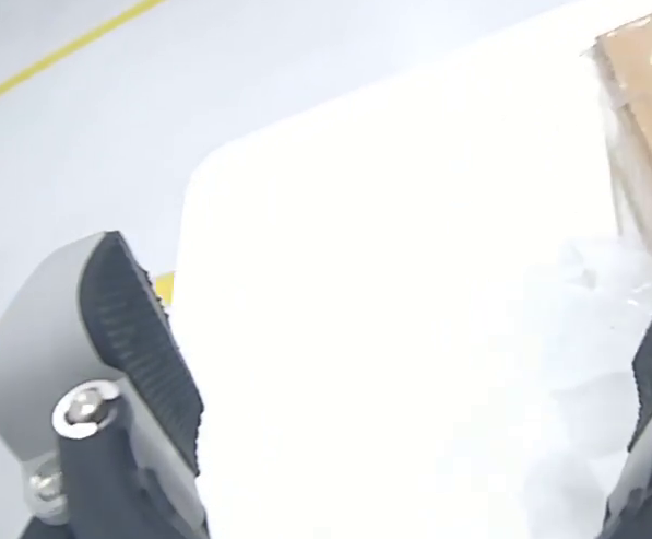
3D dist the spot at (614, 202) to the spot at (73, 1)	312.7 centimeters
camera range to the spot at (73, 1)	274.6 centimeters
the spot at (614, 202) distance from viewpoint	32.7 centimeters
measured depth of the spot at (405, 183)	42.6 centimeters
